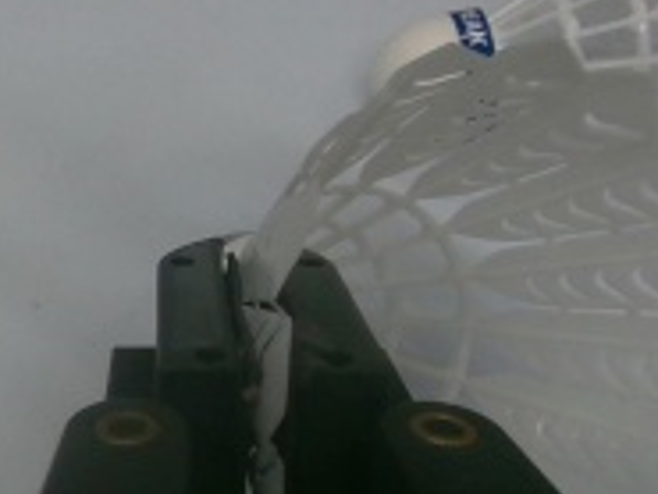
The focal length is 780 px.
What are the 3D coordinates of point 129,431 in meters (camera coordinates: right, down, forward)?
(-0.019, 0.018, 0.072)

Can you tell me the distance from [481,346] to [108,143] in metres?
0.089

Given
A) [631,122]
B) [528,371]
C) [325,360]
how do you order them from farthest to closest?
[528,371] > [631,122] > [325,360]

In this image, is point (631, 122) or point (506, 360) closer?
point (631, 122)

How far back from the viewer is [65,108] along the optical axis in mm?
168

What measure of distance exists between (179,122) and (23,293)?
0.054 m

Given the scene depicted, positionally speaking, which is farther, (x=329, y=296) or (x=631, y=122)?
(x=631, y=122)

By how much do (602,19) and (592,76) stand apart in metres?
0.045

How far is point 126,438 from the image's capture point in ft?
0.227

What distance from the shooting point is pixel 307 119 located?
0.180 metres

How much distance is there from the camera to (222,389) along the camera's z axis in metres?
0.079

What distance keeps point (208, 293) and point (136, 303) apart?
5.8 centimetres

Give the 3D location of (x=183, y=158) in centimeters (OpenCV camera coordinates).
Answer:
(-3.2, -2.0, 16.8)

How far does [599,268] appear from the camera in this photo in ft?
0.505

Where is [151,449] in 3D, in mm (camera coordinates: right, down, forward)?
(-16, 18, 68)

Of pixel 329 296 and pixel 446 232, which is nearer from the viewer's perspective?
pixel 329 296

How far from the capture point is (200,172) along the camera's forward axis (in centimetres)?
16.7

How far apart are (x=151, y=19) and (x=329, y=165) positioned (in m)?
0.087

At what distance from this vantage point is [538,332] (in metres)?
0.160

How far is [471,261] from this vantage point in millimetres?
169

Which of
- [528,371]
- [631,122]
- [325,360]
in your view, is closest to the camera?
[325,360]

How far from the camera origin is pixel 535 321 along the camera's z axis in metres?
0.161
